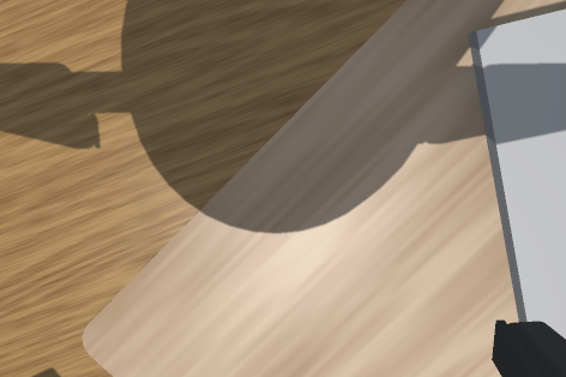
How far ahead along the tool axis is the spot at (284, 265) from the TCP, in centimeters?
Approx. 10.0 cm
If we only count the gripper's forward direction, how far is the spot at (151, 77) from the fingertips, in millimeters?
Approx. 113 mm
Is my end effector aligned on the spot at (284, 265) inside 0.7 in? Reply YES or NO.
NO
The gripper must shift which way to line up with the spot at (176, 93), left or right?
Left
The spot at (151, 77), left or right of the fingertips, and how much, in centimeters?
3.0 cm left
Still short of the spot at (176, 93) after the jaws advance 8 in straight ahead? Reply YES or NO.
NO
